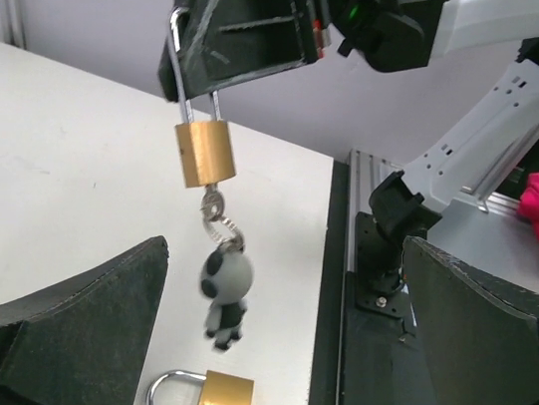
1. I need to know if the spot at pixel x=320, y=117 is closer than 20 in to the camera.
Nope.
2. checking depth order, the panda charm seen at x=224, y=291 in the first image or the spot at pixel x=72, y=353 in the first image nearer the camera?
The spot at pixel x=72, y=353 in the first image.
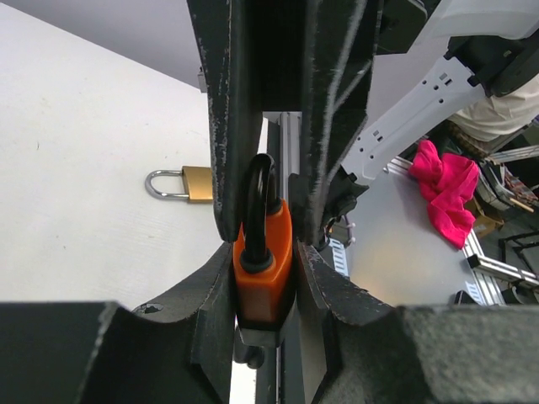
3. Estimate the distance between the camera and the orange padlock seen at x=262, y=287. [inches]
~4.2 in.
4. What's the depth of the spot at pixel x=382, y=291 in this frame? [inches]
~23.5 in.
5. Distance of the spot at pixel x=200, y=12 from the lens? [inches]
~3.8 in.
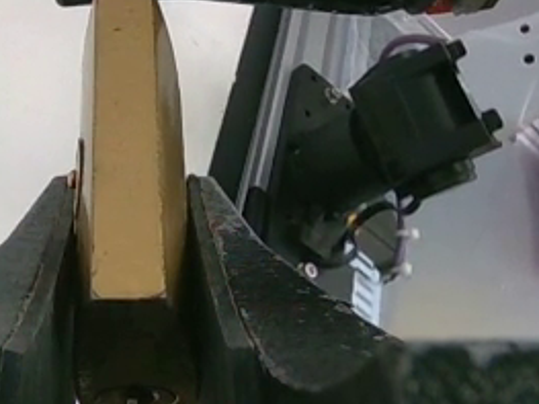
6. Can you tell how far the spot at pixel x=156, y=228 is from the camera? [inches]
~3.9 in.
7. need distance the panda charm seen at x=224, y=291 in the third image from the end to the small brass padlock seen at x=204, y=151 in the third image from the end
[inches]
~2.6 in.
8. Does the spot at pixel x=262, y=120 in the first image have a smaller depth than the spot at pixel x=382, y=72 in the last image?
Nope.
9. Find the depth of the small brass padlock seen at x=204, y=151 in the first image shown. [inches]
~6.4 in.
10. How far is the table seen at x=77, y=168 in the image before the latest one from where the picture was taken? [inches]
~17.9 in.
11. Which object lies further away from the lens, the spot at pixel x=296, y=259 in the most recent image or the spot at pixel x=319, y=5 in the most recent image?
The spot at pixel x=296, y=259 in the most recent image.
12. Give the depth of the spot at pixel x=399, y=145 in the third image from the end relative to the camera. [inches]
~32.1 in.
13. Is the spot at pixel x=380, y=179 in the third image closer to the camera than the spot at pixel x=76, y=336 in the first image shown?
Nope.
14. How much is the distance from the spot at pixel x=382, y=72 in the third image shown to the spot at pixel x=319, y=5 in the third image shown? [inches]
~13.1 in.
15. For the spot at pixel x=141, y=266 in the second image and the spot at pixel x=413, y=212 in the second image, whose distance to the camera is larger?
The spot at pixel x=413, y=212 in the second image.
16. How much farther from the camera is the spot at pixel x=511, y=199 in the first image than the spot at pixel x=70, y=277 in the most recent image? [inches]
29.9 in.
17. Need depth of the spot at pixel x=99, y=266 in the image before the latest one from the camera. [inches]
~15.6 in.
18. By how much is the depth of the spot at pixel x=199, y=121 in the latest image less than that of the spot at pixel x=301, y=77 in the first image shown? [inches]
8.3 in.
